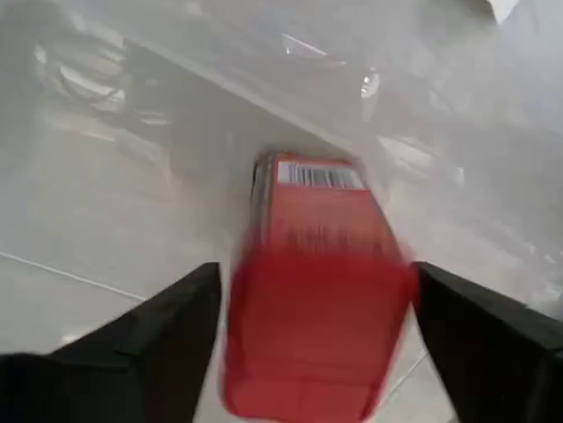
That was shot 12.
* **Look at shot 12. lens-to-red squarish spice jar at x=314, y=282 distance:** 9.3 cm
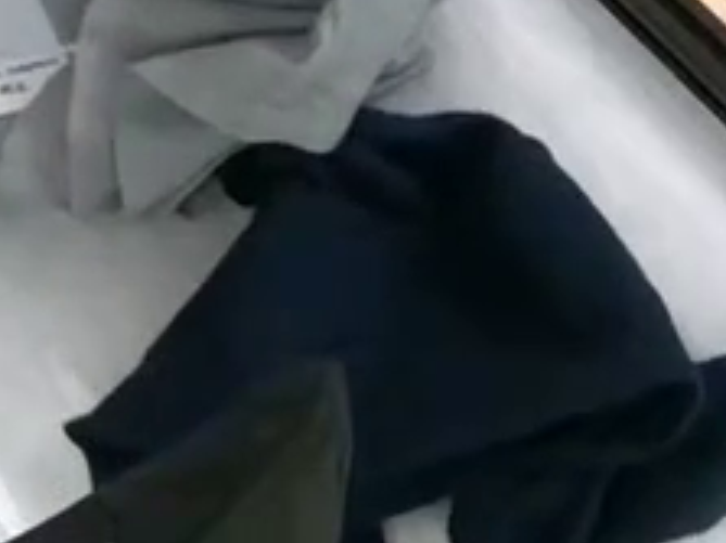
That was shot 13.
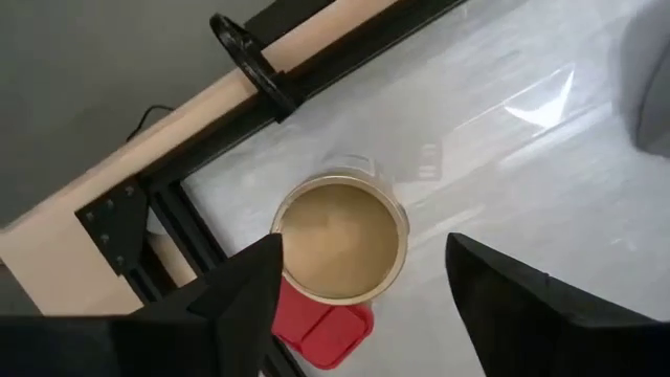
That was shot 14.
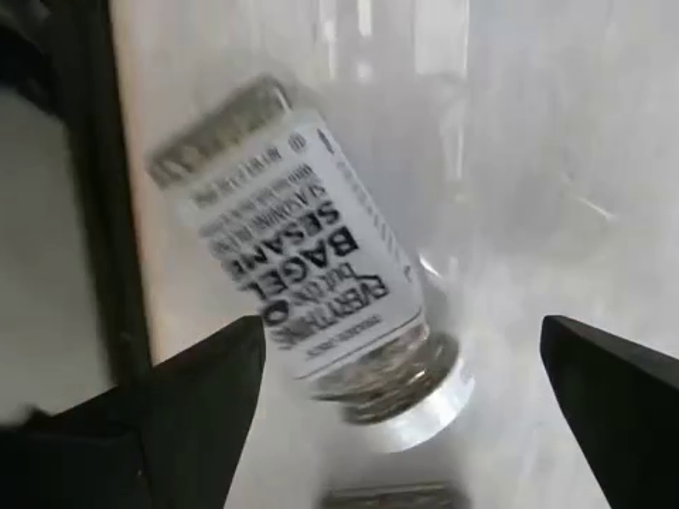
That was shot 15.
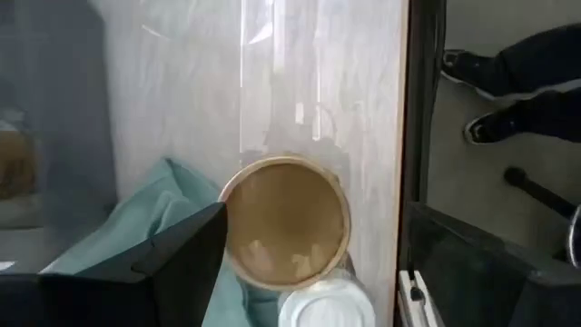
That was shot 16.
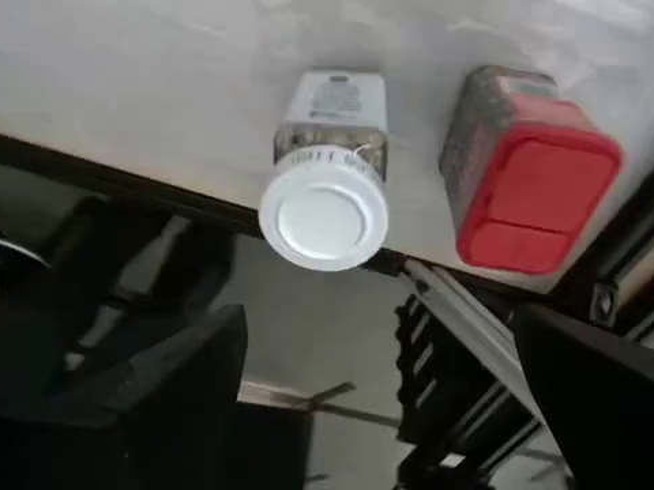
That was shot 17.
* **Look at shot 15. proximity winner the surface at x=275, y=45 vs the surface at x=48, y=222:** the surface at x=275, y=45
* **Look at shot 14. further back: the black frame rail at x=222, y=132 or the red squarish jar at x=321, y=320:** the black frame rail
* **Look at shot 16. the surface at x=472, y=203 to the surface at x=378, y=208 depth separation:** 82.5 cm
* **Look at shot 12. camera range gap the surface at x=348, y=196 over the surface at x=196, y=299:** 4.7 cm
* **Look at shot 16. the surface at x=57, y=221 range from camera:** 23.3 cm
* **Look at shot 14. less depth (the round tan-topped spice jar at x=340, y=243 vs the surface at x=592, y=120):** the round tan-topped spice jar at x=340, y=243
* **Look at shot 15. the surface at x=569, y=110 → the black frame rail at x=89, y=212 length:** 17.2 cm
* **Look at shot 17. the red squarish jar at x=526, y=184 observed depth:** 16.4 cm
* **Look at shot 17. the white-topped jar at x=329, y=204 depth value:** 15.0 cm
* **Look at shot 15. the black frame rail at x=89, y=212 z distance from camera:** 17.4 cm
